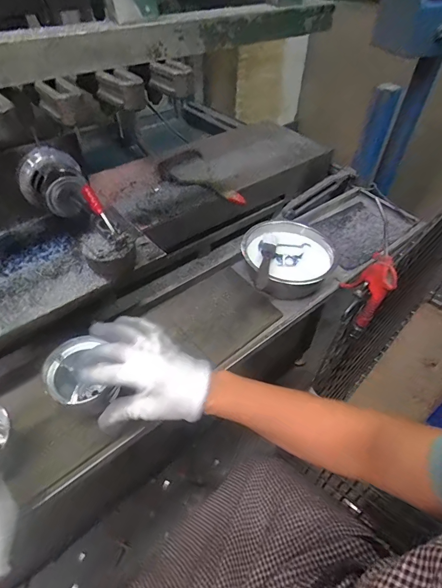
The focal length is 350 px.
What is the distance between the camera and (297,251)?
65.6 cm

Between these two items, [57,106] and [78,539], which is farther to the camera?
[78,539]

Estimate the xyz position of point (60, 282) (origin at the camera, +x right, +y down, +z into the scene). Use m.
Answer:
(-0.214, -0.015, 0.466)

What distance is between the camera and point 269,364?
4.624ft

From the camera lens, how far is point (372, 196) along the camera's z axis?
0.84 meters

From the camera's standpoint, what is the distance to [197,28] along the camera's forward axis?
0.41 meters

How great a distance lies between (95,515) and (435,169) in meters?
1.66

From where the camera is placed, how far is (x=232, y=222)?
0.81 meters

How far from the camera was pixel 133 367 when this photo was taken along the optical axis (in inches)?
15.16

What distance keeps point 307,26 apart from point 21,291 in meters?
0.54

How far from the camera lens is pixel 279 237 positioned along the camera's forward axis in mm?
672

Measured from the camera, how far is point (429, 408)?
1.16 meters

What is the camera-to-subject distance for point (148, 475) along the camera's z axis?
1.11 m

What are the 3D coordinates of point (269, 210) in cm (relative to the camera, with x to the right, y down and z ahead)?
(11.9, -20.7, 86.0)

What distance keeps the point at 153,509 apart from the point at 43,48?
3.868ft

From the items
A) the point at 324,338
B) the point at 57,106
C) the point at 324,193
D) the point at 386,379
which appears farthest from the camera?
the point at 324,338

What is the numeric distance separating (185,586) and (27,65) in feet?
2.43

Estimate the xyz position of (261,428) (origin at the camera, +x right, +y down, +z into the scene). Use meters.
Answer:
(0.047, 0.158, 0.409)

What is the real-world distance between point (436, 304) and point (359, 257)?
3.033 ft

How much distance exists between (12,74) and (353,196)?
28.60 inches

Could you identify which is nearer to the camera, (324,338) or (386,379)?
(386,379)

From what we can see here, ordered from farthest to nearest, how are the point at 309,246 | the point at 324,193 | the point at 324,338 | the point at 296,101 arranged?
the point at 296,101 → the point at 324,338 → the point at 324,193 → the point at 309,246

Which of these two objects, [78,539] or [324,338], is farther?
[324,338]
